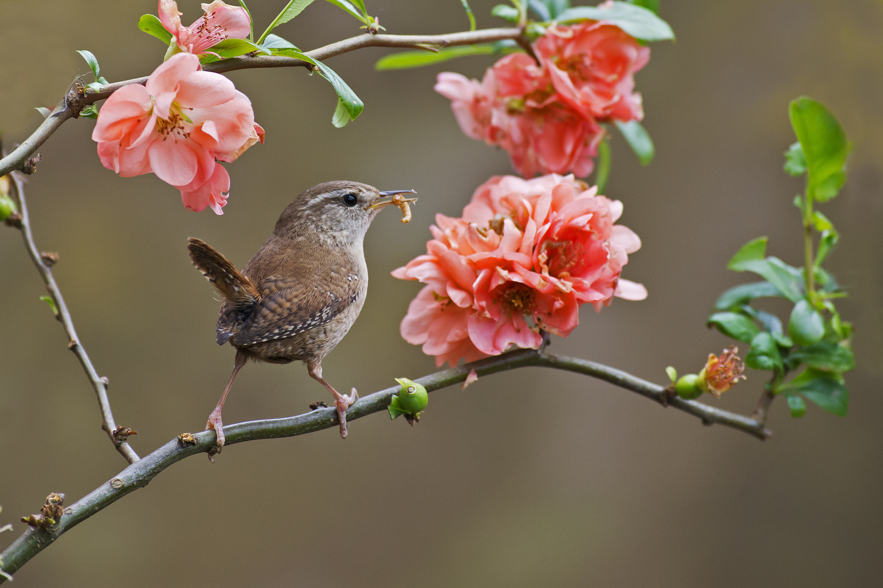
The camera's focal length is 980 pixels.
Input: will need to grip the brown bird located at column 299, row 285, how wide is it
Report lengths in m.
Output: Around 0.052 m.
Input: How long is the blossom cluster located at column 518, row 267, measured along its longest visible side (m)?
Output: Around 0.072 m.
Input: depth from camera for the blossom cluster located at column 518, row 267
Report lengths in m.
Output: Around 0.273 m.
